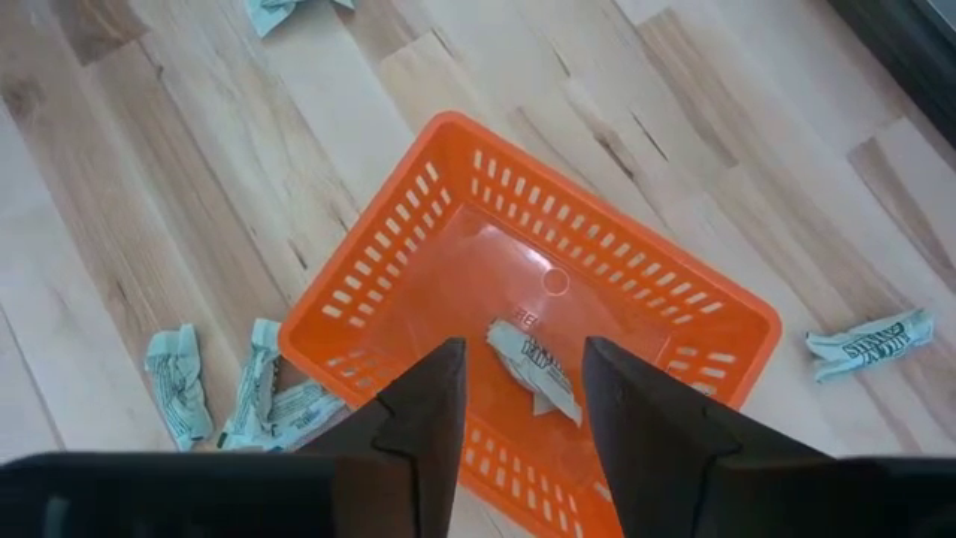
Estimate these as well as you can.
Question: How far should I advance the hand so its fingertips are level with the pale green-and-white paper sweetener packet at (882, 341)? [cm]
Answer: 9.7cm

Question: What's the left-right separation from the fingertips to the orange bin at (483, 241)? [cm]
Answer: 0.9cm to the left

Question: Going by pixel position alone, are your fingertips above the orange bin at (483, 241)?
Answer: no

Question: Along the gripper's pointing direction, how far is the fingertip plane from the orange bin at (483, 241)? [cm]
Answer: 13.2cm

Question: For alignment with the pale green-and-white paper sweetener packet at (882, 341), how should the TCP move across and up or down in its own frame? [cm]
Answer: 17.0cm to the right, 5.0cm down

